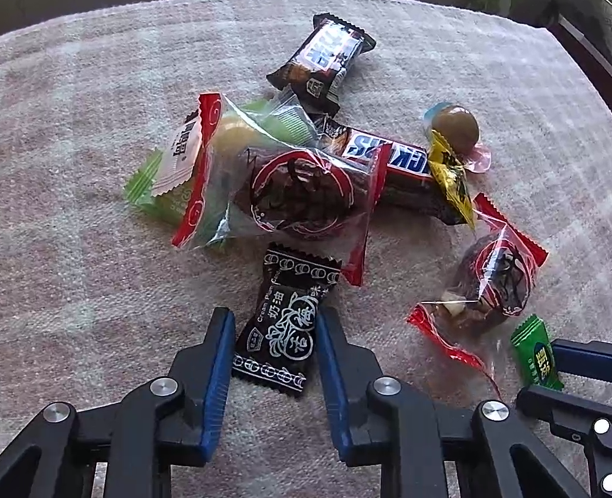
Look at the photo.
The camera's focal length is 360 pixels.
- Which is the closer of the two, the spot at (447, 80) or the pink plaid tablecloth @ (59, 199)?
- the pink plaid tablecloth @ (59, 199)
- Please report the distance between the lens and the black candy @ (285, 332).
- about 0.123 metres
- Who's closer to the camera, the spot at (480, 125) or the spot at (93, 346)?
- the spot at (93, 346)
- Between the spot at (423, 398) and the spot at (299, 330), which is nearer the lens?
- the spot at (423, 398)
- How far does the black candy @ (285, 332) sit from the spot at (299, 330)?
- about 0.005 metres
